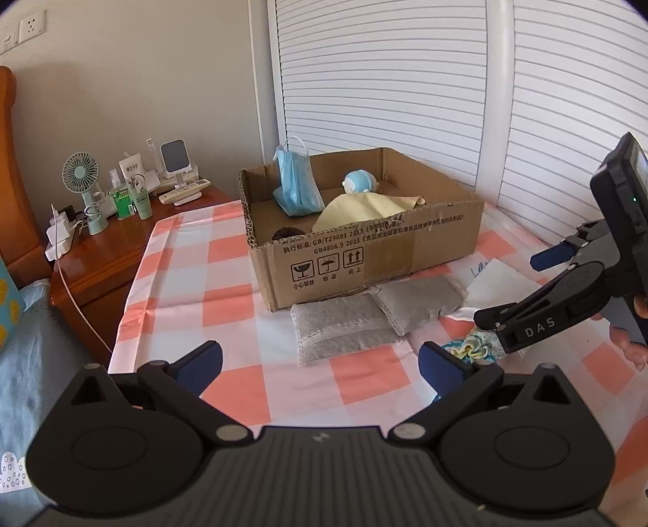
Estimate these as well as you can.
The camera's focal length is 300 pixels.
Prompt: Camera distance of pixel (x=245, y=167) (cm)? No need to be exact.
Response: 103

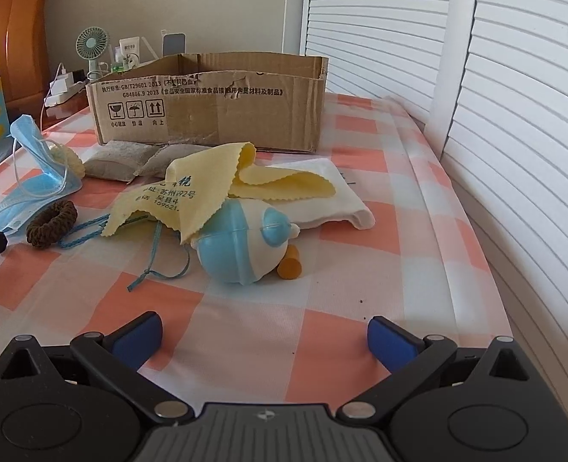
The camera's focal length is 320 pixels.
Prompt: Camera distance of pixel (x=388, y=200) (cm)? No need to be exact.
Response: 25

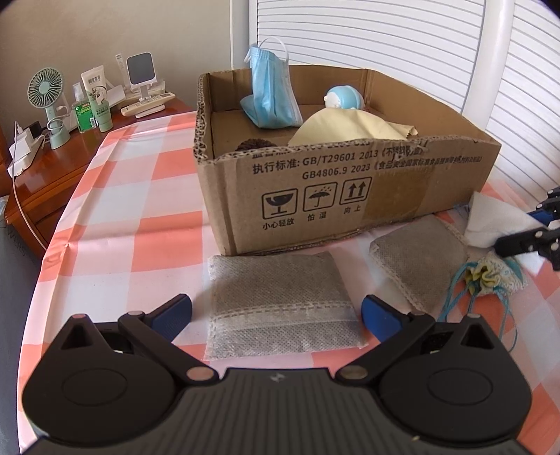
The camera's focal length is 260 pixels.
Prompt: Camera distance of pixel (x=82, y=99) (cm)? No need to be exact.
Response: 42

